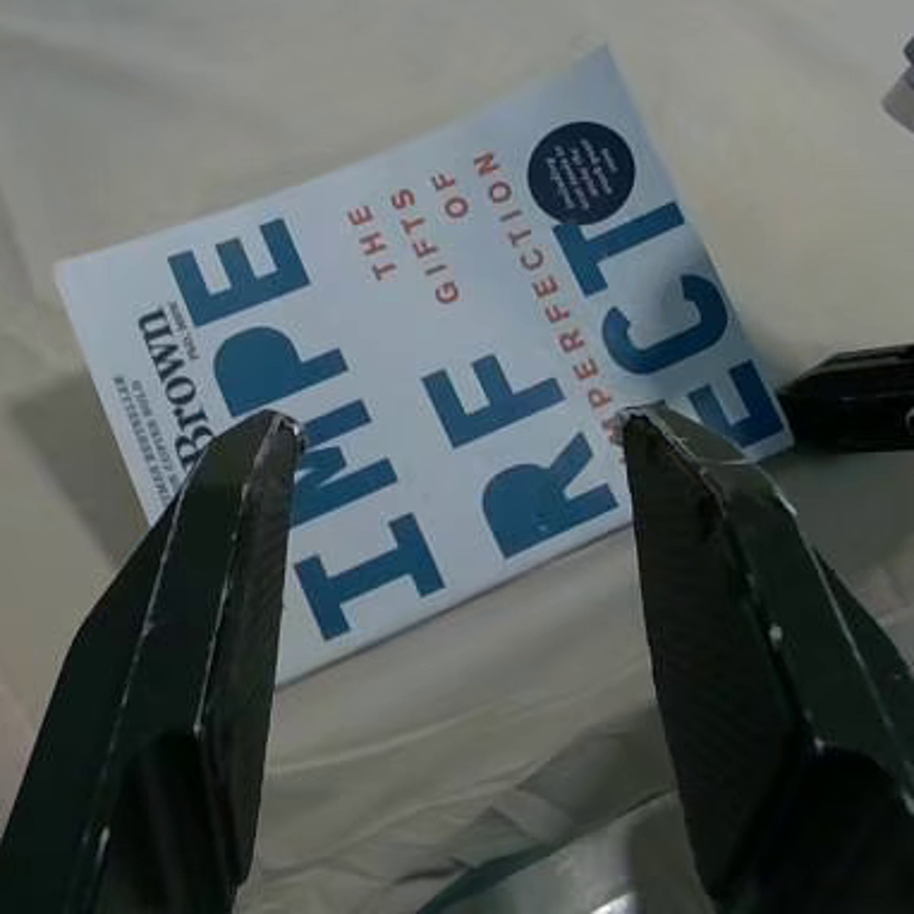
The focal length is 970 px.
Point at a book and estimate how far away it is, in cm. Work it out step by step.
Location: (455, 305)
Endpoints: (138, 489), (697, 232)
Apparent size = √((697 - 138)² + (489 - 232)²) = 615 px
Physical size ≈ 20.4 cm
Depth = focal length × physical size / apparent size = 970 × 20.4 / 615 = 32.2 cm
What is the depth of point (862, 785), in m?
0.065
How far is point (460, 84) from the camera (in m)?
0.436
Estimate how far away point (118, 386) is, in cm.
30.1
